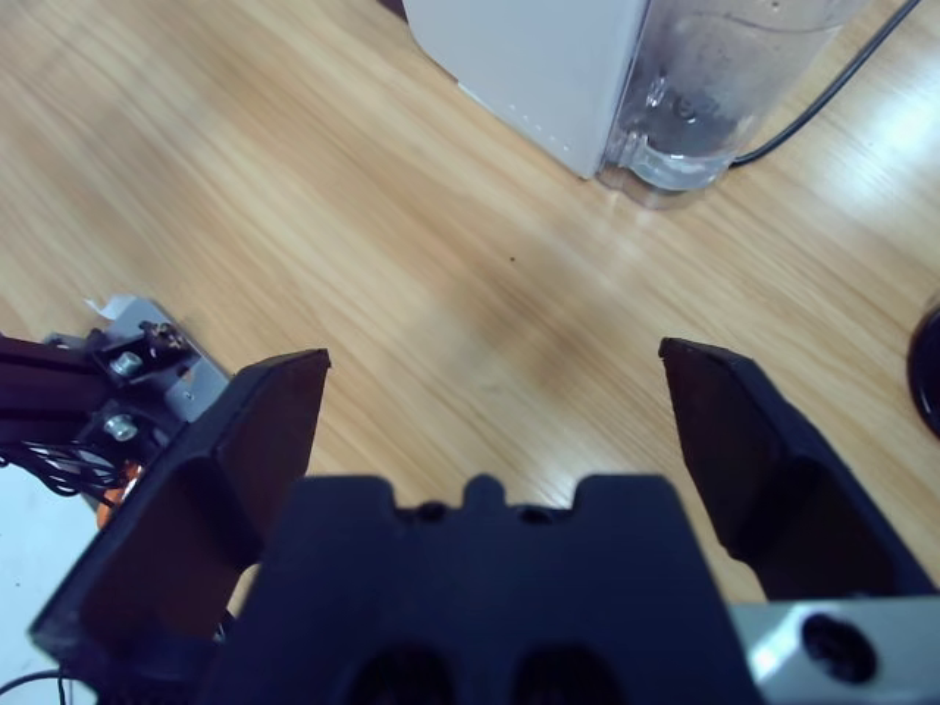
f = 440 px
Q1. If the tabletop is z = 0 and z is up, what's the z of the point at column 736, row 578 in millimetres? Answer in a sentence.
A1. Relative to the tabletop, the height of the point at column 736, row 578 is 17 millimetres.

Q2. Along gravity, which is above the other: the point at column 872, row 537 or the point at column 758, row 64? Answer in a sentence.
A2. The one that's higher is the point at column 872, row 537.

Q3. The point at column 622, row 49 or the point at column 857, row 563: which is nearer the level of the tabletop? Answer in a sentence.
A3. Of the point at column 622, row 49 and the point at column 857, row 563, the point at column 622, row 49 is lower.

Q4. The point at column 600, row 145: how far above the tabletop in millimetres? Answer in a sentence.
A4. Measured up from the tabletop, the point at column 600, row 145 is at 41 millimetres.

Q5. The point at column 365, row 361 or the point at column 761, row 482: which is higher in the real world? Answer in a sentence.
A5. Of the point at column 365, row 361 and the point at column 761, row 482, the point at column 761, row 482 is higher.

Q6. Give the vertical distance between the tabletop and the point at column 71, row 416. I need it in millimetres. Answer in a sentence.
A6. Measured up from the tabletop, the point at column 71, row 416 is at 60 millimetres.

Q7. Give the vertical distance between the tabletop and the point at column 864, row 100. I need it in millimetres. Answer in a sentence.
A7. Measured up from the tabletop, the point at column 864, row 100 is at 0 millimetres.

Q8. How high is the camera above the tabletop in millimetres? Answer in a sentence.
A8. The camera is 291 millimetres above the tabletop.

